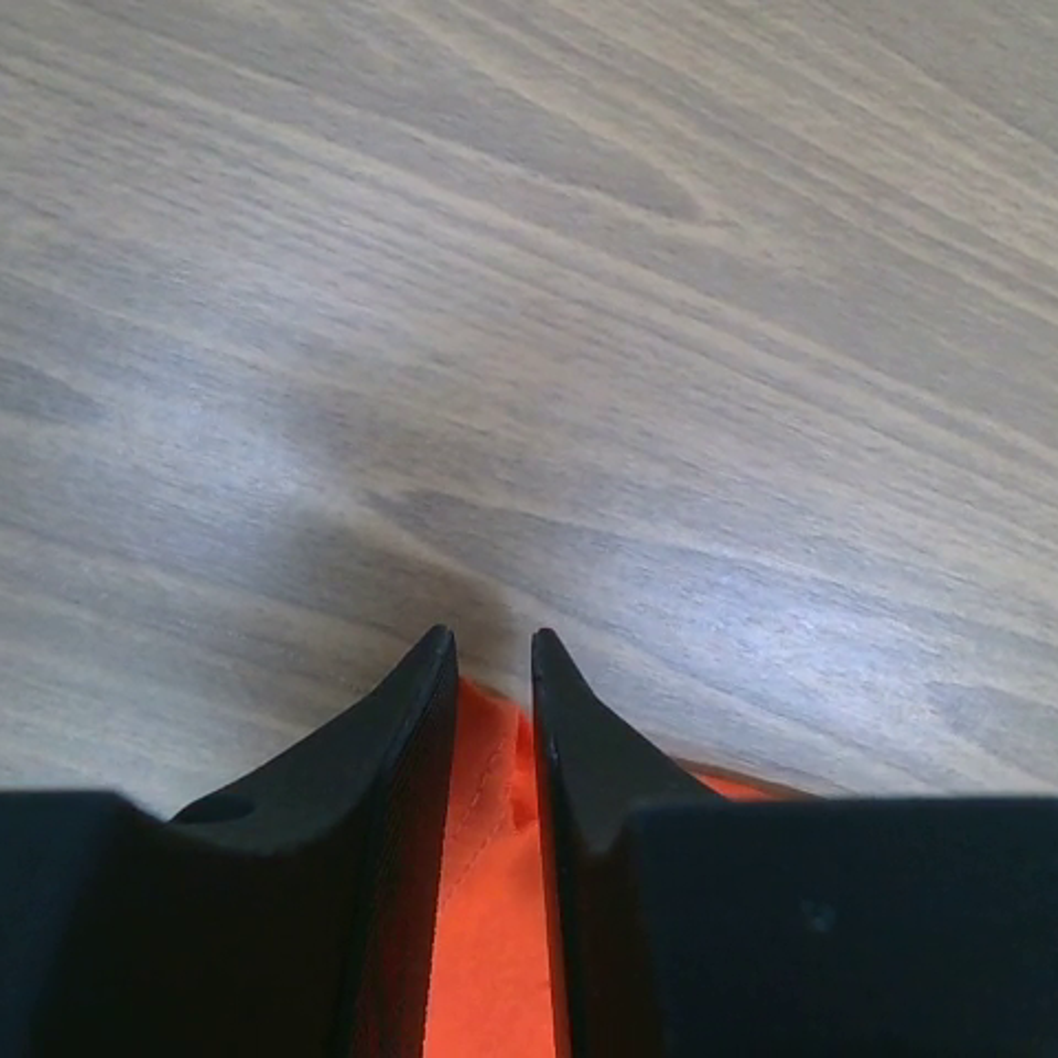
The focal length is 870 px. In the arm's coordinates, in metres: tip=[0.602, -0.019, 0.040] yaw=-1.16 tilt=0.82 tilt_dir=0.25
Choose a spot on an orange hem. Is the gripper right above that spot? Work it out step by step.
Orange hem: pixel (488, 926)
Where the gripper would land: (478, 633)
Error right in the picture: about 0.002 m
Error up in the picture: about -0.060 m
Picture right, in the arm's axes = (cos(yaw), sin(yaw)) = (cos(-1.16), sin(-1.16)) = (0.399, -0.917)
Picture up, in the arm's axes = (-sin(yaw), cos(yaw)) = (0.917, 0.399)
Move = error right * picture right + error up * picture up = 0.002 * (0.399, -0.917) + (-0.060) * (0.917, 0.399) = (-0.054, -0.026) m
New position = tip + move = (0.602, -0.019) + (-0.054, -0.026) = (0.548, -0.045) m
Length of the move = sqrt((-0.054)^2 + (-0.026)^2) = 0.060 m
Lined up (within 0.02 m)? 0.060 >= 0.02, so no
